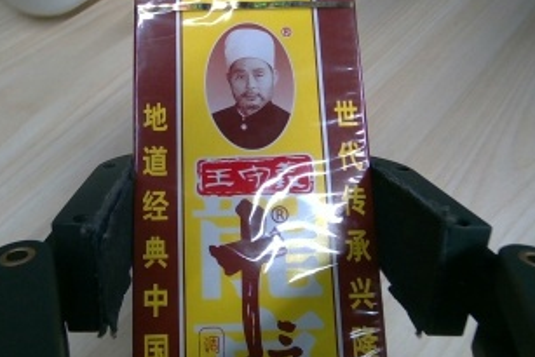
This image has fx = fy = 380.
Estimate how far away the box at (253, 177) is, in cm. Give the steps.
True size ≈ 5.0 cm
Endpoints: (136, 177), (368, 177)
Size in the image = 368 - 136 = 232 px
Distance from the camera = focal length * true size / size in the image = 380 * 5.0 / 232 = 8.2 cm
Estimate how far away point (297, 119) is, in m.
0.083
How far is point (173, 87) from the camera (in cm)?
8.4
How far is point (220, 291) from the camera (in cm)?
7.8
